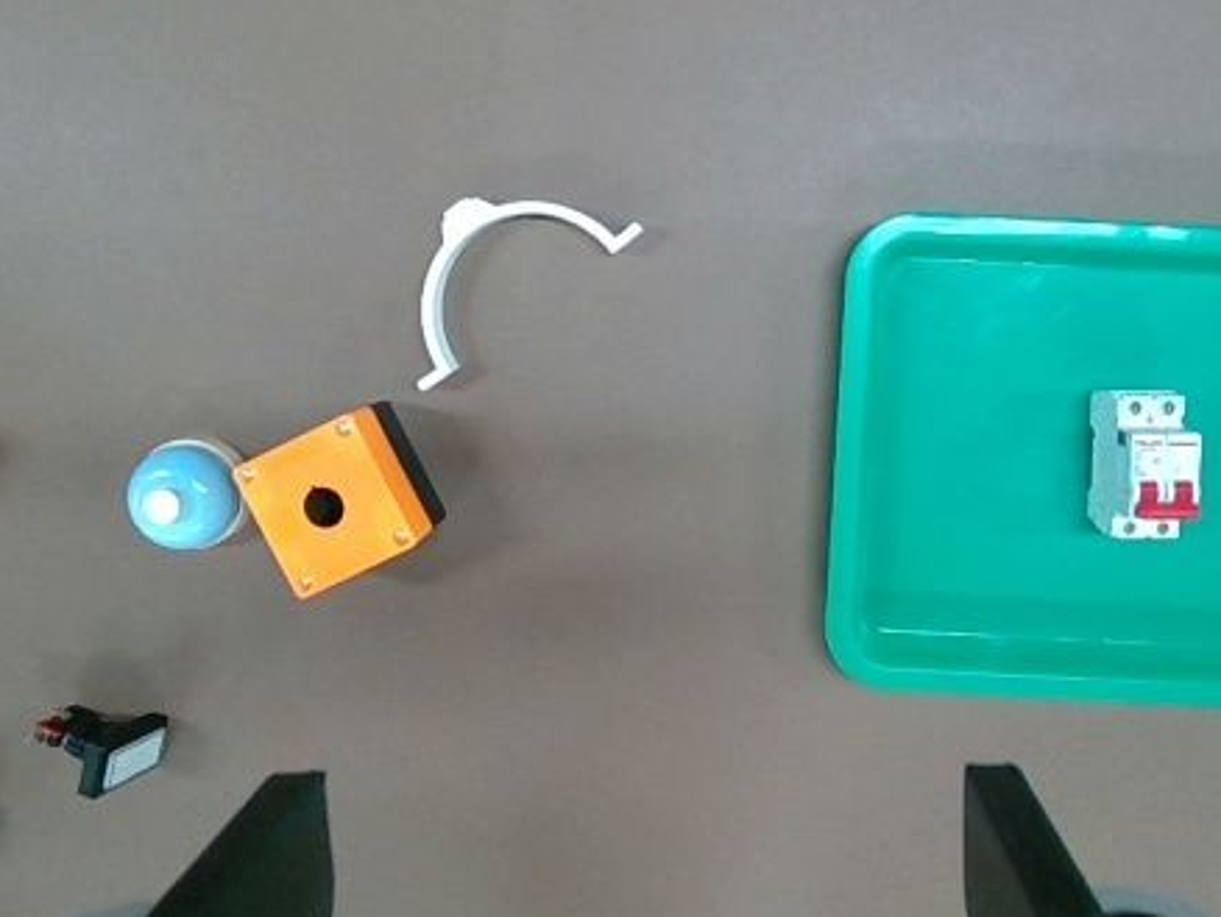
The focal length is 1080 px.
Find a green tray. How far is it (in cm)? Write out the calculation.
Location: (935, 614)
Opposite edges: (1136, 700), (1159, 227)
Span in pixels = sqrt((1159 - 1136)^2 + (700 - 227)^2) = 474 px
Real span: about 25.9 cm
Distance = focal length * real span / span in pixels = 1080 * 25.9 / 474 = 59.0 cm
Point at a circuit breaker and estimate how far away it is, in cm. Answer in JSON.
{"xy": [1144, 464], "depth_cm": 54.1}
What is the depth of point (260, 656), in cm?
63.7
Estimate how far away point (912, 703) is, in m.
0.629
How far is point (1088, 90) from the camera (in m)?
0.582
